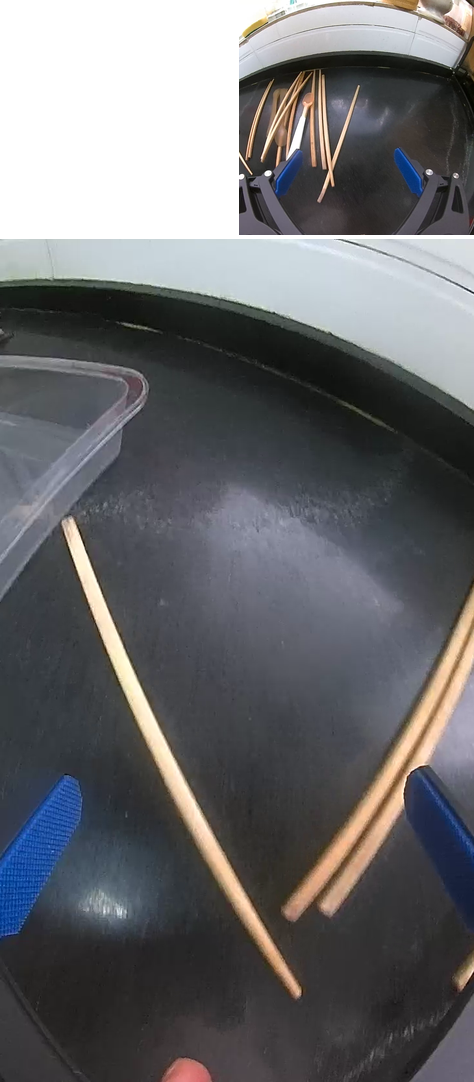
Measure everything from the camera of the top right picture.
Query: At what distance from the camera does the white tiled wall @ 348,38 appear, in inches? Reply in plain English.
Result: Relative to the camera, the white tiled wall @ 348,38 sits at a depth of 8.5 in.
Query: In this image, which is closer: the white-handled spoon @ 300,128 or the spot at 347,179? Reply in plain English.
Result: Of the white-handled spoon @ 300,128 and the spot at 347,179, the camera is closer to the spot at 347,179.
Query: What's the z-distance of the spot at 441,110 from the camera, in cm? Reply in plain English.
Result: The camera sees the spot at 441,110 at a depth of 21.8 cm.
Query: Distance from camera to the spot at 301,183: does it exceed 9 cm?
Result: Yes
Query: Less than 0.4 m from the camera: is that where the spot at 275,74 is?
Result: Yes
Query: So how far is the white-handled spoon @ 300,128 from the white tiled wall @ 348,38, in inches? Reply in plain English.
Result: Measured point to point, the white-handled spoon @ 300,128 and the white tiled wall @ 348,38 are 8.9 in apart.
